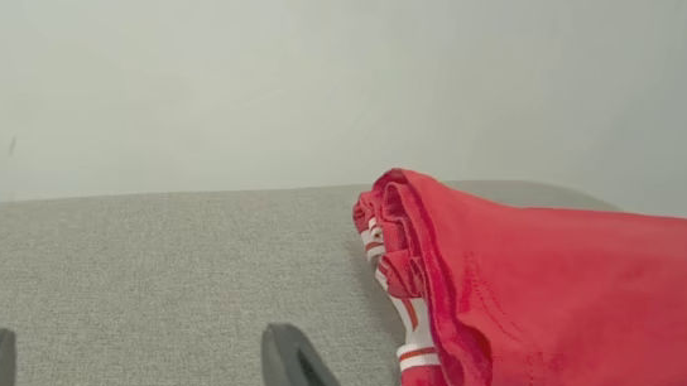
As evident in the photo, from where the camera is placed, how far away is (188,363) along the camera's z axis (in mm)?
254

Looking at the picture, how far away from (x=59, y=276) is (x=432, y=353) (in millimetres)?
191

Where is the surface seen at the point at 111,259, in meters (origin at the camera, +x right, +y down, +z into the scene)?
(-0.127, 0.033, 0.333)

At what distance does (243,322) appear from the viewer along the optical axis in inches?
11.36

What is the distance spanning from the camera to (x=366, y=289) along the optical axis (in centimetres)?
33.2

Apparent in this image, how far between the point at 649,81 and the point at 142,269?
0.550 meters

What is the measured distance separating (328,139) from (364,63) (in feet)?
0.236

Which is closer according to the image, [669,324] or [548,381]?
[548,381]

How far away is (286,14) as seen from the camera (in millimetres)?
595

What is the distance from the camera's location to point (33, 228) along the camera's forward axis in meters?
0.370

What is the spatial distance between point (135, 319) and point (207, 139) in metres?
0.351

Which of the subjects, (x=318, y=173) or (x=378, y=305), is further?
(x=318, y=173)

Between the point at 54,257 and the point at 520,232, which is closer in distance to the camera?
the point at 520,232

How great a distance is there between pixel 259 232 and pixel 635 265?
197 millimetres

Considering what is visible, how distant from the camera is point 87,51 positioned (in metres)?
0.558

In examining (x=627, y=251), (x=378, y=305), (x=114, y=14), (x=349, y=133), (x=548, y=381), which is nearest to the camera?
(x=548, y=381)

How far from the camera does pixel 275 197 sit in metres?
0.460

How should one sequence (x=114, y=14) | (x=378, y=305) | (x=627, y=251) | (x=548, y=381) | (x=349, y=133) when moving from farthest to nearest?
1. (x=349, y=133)
2. (x=114, y=14)
3. (x=378, y=305)
4. (x=627, y=251)
5. (x=548, y=381)

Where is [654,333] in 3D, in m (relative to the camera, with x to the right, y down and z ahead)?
(0.102, 0.049, 0.237)

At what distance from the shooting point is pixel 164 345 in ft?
0.864

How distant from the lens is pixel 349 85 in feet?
2.065

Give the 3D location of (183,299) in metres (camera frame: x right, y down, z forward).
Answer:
(-0.077, 0.051, 0.301)

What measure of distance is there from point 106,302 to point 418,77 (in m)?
0.423
